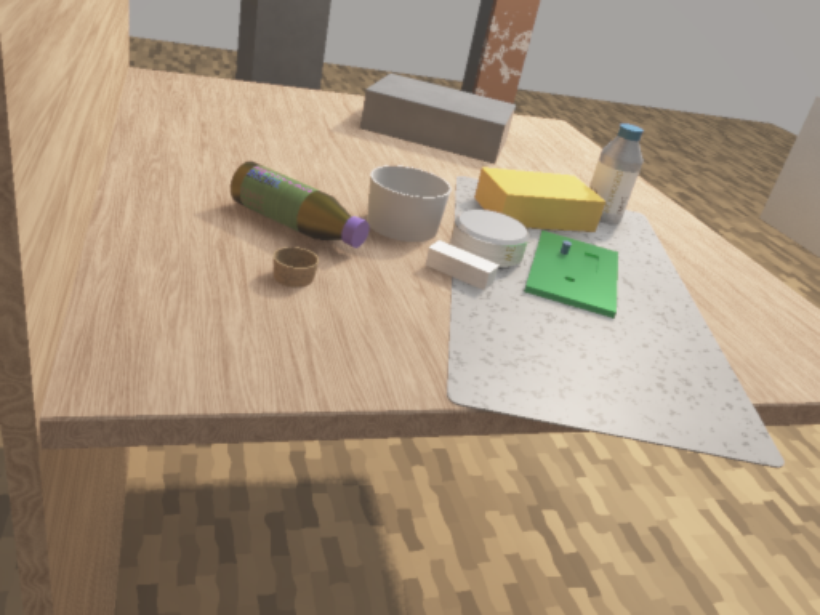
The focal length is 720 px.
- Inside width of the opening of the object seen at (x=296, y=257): 4 centimeters
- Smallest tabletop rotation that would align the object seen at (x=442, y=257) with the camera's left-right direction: 30°
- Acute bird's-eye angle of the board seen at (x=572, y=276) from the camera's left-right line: 75°
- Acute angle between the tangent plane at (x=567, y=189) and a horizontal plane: 0°
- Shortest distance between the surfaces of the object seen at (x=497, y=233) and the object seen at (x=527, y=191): 4 centimeters
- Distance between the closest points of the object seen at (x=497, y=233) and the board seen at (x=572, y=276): 1 centimeter
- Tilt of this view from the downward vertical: 60°
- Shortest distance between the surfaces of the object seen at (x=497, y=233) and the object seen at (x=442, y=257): 2 centimeters
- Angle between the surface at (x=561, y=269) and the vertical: 89°
